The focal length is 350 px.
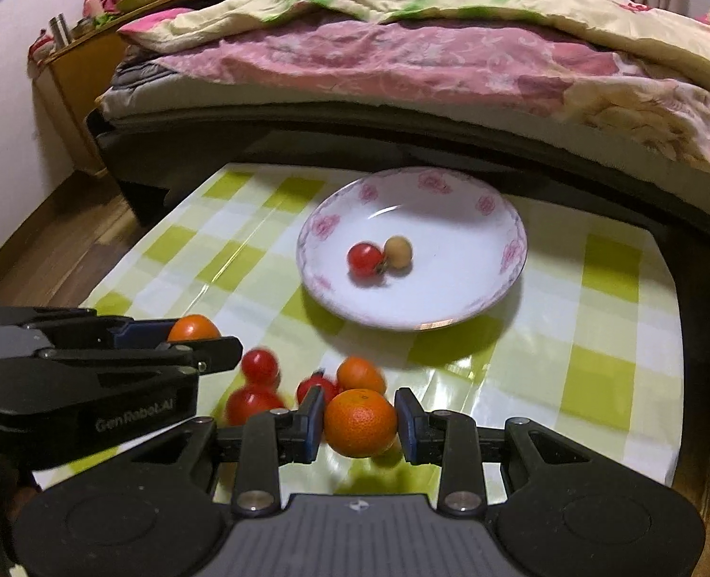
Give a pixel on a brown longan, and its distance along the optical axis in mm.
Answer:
[399, 251], 274 mm

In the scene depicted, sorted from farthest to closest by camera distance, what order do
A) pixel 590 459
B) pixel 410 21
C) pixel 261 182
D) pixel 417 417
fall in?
pixel 261 182
pixel 410 21
pixel 417 417
pixel 590 459

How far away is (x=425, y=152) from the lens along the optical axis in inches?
12.70

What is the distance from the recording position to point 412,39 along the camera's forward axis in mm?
265

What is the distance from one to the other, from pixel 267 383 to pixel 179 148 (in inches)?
19.65

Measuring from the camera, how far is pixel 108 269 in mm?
408

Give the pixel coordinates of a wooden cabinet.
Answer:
(71, 93)

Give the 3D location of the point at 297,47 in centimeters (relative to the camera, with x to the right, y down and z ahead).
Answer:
(-6.2, -26.2, 31.5)

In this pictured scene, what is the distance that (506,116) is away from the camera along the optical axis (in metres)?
0.253

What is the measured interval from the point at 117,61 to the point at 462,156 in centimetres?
116.4

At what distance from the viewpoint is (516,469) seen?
70mm

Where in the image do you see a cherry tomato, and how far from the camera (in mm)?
[365,257], 273 mm

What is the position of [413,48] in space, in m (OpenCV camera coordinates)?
(0.051, -0.216, 0.261)

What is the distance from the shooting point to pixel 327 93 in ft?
1.070

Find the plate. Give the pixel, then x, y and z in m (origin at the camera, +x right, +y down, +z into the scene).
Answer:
(451, 212), at (0.088, -0.070, 0.312)

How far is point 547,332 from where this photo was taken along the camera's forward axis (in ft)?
0.757

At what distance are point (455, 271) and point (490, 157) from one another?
12.0cm

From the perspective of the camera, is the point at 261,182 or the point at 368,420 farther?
the point at 261,182

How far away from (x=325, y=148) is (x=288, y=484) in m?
0.339

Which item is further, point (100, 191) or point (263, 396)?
point (100, 191)

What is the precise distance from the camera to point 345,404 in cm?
12.7
